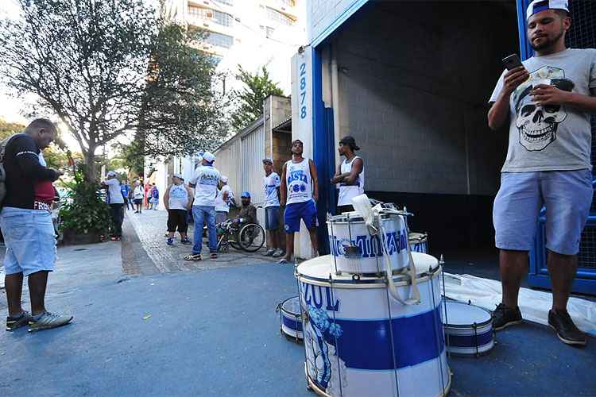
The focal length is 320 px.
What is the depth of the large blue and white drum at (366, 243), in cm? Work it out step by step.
Edge pixels: (329, 243), (408, 243)
Actual size ≈ 32.2 cm
Size in the image = 408 − 329 = 79 px
Depth = focal length × actual size ÷ size in the image = 320 × 32.2 ÷ 79 = 130.4 cm
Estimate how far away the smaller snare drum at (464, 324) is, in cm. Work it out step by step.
Edge pixels: (468, 303), (468, 354)
Actual size ≈ 28.4 cm
Size in the image = 354 − 303 = 51 px
Depth = focal length × actual size ÷ size in the image = 320 × 28.4 ÷ 51 = 178.2 cm
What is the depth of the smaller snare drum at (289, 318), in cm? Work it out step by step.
Edge pixels: (289, 297), (297, 341)
Actual size ≈ 29.3 cm
Size in the image = √((297 − 289)² + (341 − 297)²) = 45 px
Depth = focal length × actual size ÷ size in the image = 320 × 29.3 ÷ 45 = 208.4 cm
